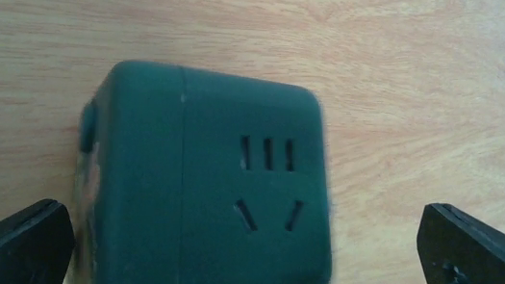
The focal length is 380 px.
From the jaws, how far left or right is the dark green cube adapter located at x=209, y=190? (Unit: centimeters) Format: JSON Positive means right.
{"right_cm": -0.8}
What up/down adjustment of the end effector, in its own frame, centers it on the dark green cube adapter located at x=209, y=190? (Unit: centimeters) Format: JSON Use signs: + is up.
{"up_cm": 1.8}
